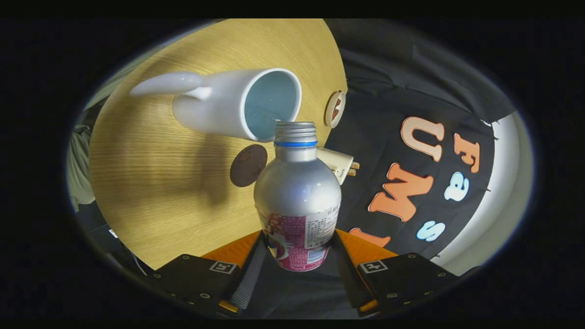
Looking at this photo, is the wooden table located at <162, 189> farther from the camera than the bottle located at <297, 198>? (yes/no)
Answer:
Yes.
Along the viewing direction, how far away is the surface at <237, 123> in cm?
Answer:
About 10.0 centimeters.
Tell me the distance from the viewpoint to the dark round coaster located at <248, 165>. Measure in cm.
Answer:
About 27.7 centimeters.
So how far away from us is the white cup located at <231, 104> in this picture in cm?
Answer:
About 9.2 centimeters.
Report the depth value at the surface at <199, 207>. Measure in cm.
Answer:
About 19.7 centimeters.
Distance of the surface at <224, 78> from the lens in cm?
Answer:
About 9.2 centimeters.
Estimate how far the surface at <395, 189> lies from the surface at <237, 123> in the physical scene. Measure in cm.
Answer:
About 82.2 centimeters.
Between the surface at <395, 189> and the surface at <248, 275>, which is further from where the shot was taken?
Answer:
The surface at <395, 189>.
